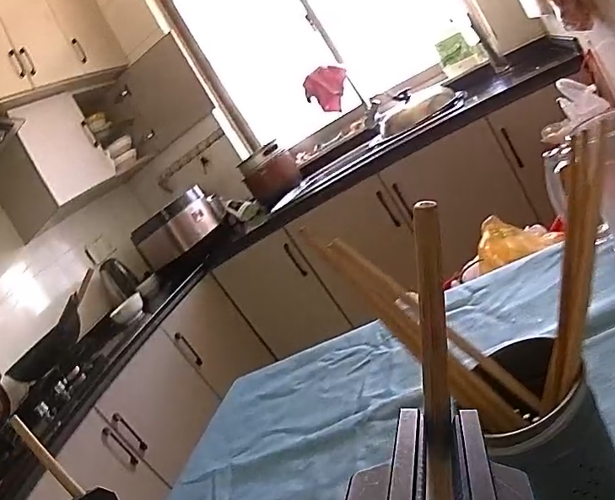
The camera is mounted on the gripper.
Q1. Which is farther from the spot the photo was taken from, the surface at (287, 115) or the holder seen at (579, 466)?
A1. The surface at (287, 115)

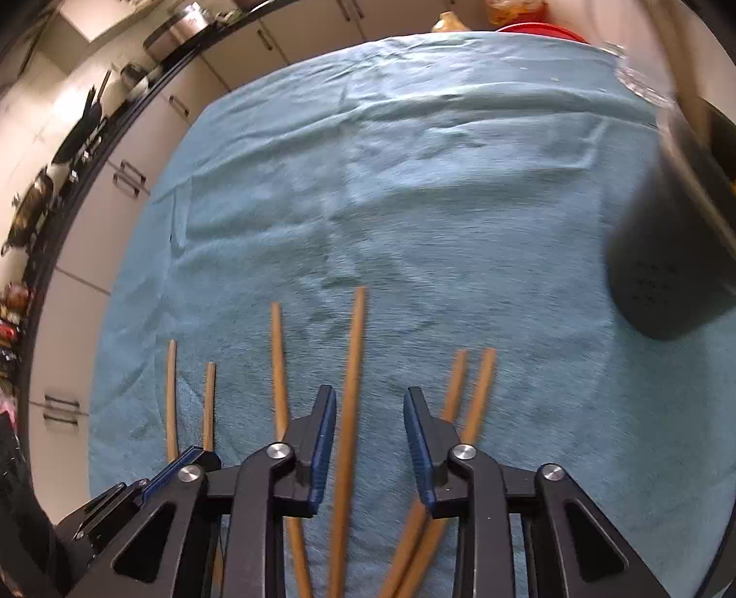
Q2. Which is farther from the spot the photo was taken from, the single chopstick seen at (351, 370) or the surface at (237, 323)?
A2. The surface at (237, 323)

